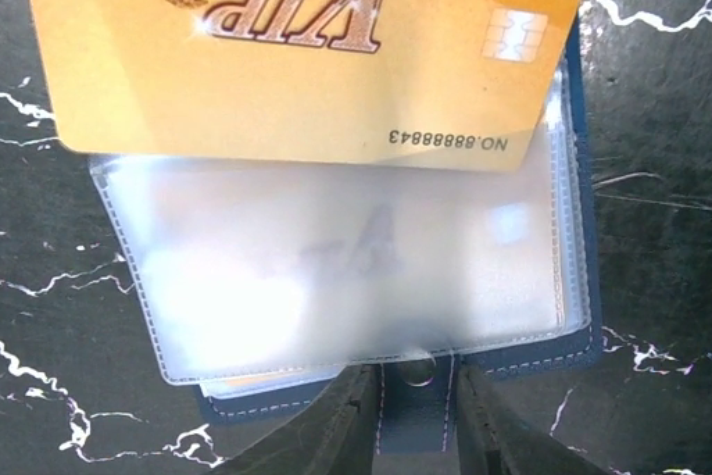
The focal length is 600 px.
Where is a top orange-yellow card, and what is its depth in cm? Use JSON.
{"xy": [336, 64], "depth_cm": 10.5}
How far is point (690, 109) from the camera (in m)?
0.130
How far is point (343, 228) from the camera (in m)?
0.126
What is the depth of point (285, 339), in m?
0.137
